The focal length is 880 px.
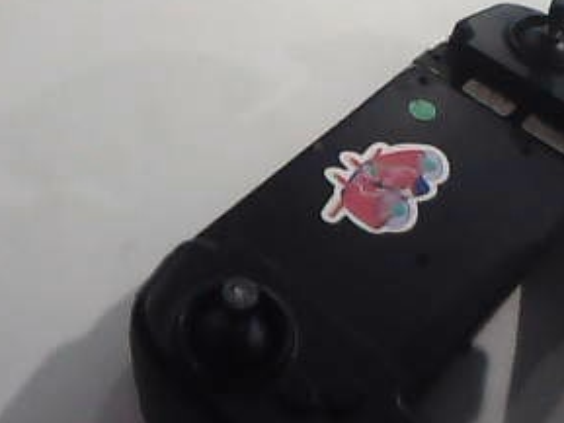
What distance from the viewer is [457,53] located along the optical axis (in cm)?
32.9

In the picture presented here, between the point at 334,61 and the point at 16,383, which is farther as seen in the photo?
the point at 334,61

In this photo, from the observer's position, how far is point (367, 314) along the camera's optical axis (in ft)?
0.849

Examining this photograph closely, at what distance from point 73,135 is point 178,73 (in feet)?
0.160

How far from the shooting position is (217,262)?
24.9 centimetres

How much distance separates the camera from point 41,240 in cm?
28.3

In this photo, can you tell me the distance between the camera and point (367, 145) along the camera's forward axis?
29.5cm

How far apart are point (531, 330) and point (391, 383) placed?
8.8 centimetres

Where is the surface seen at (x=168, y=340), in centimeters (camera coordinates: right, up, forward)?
(-2.9, -3.3, 23.4)

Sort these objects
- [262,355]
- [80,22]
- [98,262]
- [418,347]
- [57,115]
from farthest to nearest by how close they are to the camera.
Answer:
1. [80,22]
2. [57,115]
3. [98,262]
4. [418,347]
5. [262,355]

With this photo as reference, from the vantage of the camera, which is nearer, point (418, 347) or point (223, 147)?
point (418, 347)

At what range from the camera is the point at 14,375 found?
259mm

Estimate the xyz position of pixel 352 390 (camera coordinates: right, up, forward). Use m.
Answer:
(0.018, -0.045, 0.231)

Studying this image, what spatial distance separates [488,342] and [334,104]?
0.105 metres

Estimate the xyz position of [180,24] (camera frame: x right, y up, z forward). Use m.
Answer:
(-0.040, 0.074, 0.345)

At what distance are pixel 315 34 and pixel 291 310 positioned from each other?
15.4 cm

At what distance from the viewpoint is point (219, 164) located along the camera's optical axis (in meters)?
0.313

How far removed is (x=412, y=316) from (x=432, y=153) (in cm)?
6.3

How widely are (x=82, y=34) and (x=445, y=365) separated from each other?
0.180 metres

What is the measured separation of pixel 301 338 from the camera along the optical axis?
0.781 ft

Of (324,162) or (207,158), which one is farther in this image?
(207,158)

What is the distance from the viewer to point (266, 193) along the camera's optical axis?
0.274 meters

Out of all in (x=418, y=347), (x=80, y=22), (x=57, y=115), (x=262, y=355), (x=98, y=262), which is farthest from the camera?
(x=80, y=22)
